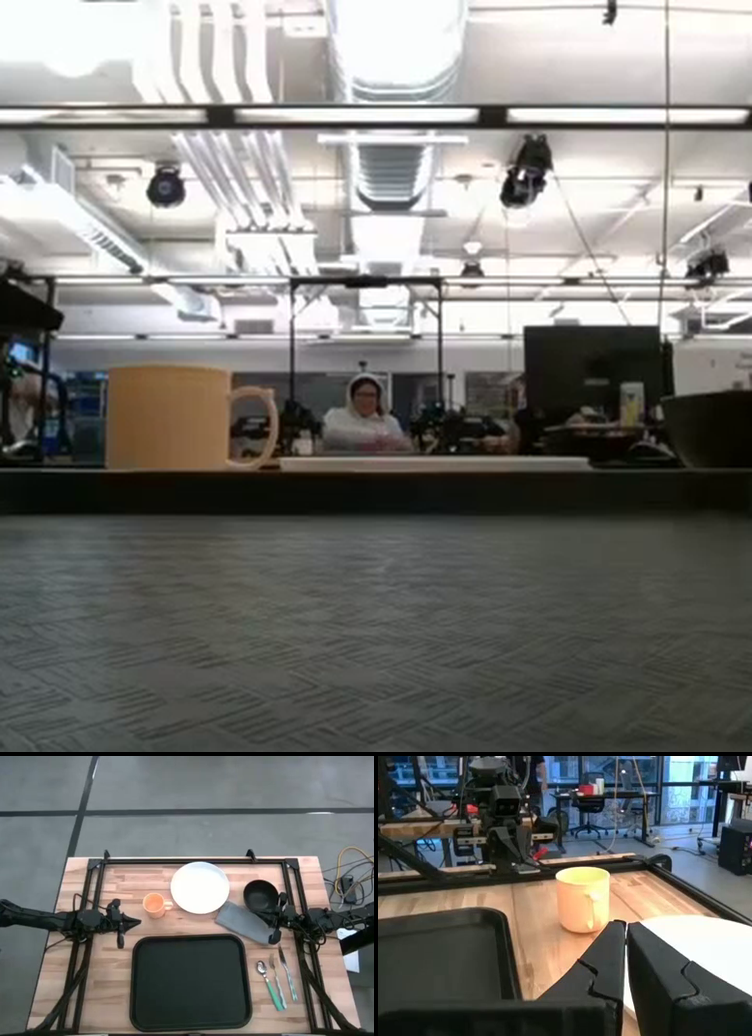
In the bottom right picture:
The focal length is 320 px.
<question>What planar move lines the claw up with the plate at (x=730, y=958), no forward motion?
[A] 0.17 m to the left and 0.19 m down [B] 0.17 m to the right and 0.19 m up [C] 0.17 m to the right and 0.19 m down [D] 0.17 m to the left and 0.19 m up</question>
<answer>C</answer>
<question>Is the plate at (x=730, y=958) still farther away than 0.6 m along the line the tool tip is pointing?
[A] No [B] Yes</question>
<answer>A</answer>
